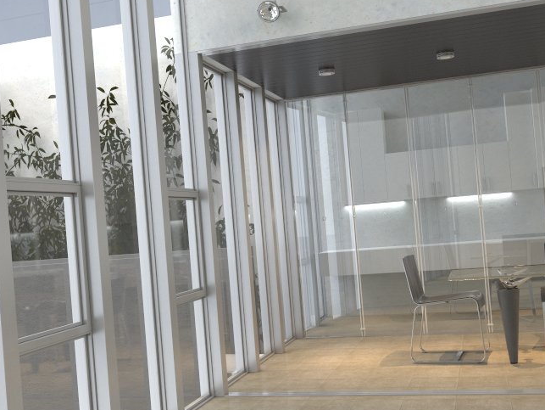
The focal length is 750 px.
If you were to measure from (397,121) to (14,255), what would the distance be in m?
5.49

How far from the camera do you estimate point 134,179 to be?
485 centimetres

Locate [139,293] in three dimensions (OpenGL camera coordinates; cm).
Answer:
(-85, -57, -478)

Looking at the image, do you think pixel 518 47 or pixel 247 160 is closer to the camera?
pixel 518 47

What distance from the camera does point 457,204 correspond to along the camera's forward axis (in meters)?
8.03

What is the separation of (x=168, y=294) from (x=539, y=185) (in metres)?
4.57

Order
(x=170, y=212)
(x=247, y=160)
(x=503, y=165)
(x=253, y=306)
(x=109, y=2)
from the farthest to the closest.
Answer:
(x=503, y=165) > (x=247, y=160) > (x=253, y=306) > (x=170, y=212) > (x=109, y=2)

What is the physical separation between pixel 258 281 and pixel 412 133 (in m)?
2.38

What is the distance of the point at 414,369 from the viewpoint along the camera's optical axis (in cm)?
633

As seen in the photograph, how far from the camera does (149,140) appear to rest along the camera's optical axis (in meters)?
4.99

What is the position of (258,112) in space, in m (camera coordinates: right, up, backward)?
(-0.15, 0.94, -7.65)

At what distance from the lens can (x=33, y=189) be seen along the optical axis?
365 cm

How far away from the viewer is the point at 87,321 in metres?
4.05

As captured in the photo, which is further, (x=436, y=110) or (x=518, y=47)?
(x=436, y=110)

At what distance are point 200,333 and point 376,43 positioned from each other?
107 inches

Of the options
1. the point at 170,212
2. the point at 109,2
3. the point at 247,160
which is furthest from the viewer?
the point at 247,160

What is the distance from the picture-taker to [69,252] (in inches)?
157

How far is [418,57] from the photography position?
683 centimetres

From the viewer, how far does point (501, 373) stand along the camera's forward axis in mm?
5937

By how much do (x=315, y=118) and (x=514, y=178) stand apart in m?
2.21

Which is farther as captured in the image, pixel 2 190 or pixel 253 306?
pixel 253 306

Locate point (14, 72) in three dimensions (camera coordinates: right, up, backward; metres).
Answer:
(-1.26, 0.65, -3.65)

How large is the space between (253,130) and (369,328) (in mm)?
2532
